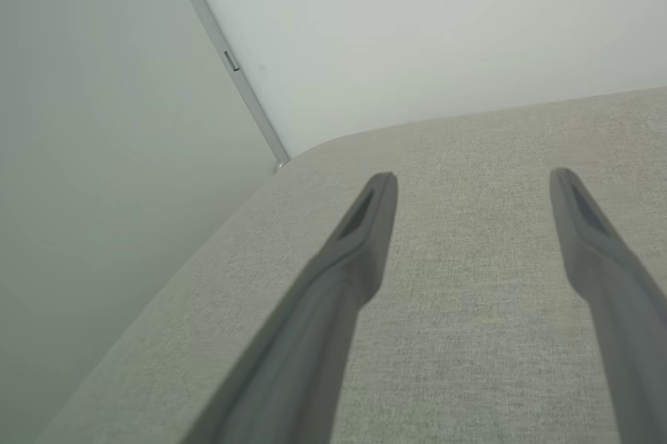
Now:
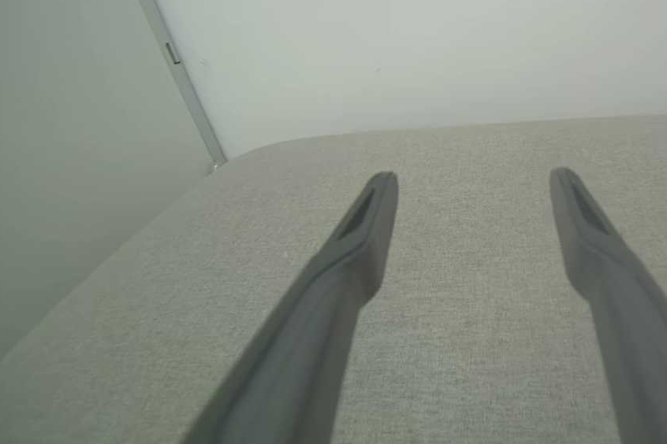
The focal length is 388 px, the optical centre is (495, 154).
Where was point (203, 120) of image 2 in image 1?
[264, 122]
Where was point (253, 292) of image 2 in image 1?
hidden
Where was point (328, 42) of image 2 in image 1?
[374, 36]
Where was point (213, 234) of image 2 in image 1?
[284, 230]
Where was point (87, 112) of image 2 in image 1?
[160, 122]
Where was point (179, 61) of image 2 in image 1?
[238, 67]
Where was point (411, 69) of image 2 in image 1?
[457, 55]
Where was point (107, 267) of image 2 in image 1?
[190, 265]
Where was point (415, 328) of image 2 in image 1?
[490, 317]
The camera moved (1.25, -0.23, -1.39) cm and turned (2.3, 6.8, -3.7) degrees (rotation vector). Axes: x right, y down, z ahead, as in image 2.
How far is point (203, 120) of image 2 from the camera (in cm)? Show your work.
In image 1: (264, 122)
Lens distortion: too large to triangulate
Estimated depth ≈ 71.7 cm
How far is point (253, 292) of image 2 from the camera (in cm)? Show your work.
In image 1: hidden, so can't triangulate
Estimated depth ≈ 27.4 cm
